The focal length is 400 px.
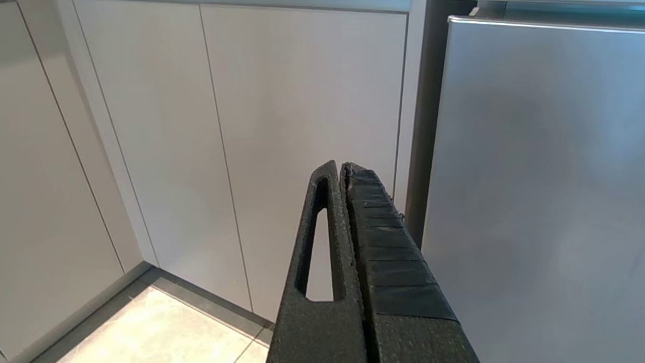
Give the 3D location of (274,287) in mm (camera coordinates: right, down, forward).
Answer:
(-103, 217, 811)

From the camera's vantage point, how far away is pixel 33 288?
2.753 ft

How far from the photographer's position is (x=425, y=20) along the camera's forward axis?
454 millimetres

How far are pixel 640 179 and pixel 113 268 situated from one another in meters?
1.067

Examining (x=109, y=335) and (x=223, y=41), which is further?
(x=109, y=335)

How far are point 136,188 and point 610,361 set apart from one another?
2.943 feet

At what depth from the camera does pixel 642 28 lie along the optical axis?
0.306 meters

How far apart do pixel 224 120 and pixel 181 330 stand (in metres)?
0.613

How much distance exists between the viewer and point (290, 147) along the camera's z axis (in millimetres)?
616

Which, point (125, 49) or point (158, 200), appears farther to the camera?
point (158, 200)

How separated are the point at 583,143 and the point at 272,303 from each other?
66.5 cm

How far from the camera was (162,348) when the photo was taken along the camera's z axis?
0.950 metres

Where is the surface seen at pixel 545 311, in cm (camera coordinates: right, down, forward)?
(24.6, 14.5, 45.0)

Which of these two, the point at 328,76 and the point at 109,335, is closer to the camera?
the point at 328,76

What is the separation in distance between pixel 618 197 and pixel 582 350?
196 millimetres

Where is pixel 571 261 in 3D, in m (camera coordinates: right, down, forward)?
(0.249, 0.081, 0.410)

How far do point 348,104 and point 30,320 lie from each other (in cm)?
86.0

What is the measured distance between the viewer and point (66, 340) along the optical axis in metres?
0.962

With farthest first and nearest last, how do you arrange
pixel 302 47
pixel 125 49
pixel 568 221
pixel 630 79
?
pixel 125 49, pixel 302 47, pixel 568 221, pixel 630 79

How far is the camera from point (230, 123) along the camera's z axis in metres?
0.657

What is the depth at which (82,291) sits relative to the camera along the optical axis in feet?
3.098

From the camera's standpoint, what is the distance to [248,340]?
961mm

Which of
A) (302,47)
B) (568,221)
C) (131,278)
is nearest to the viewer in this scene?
(568,221)
